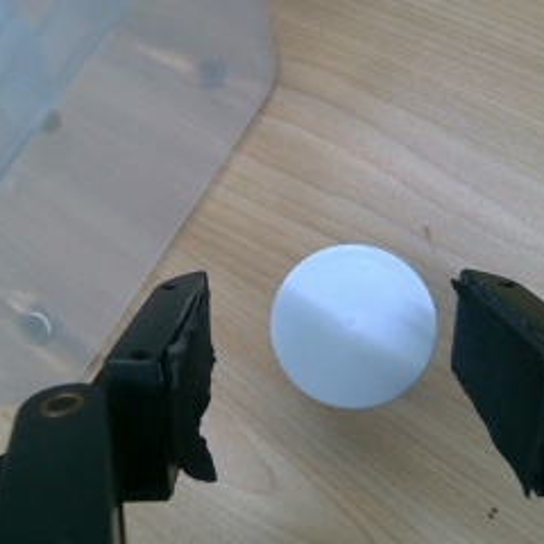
The span of the small bottle at (354, 327) from edge to edge is 4.0 centimeters.
